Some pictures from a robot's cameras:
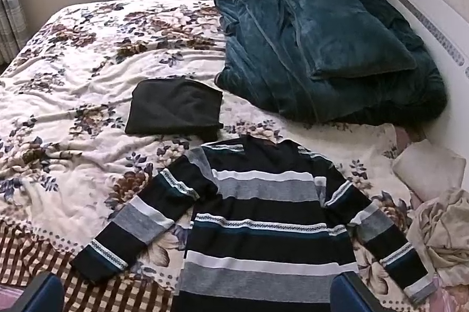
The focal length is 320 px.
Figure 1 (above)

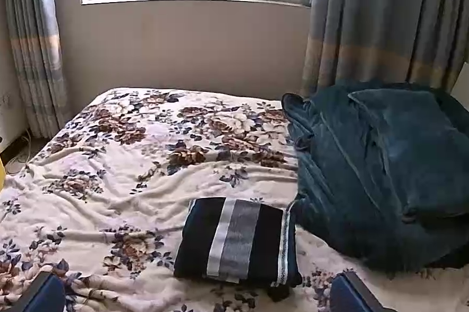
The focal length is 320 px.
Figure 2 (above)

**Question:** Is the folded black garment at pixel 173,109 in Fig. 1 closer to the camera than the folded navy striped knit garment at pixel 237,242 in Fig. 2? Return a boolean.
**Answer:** False

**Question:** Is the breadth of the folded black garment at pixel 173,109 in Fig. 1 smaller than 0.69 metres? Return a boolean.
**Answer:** True

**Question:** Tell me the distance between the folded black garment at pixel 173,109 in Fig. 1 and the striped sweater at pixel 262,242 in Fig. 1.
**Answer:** 0.49 metres.

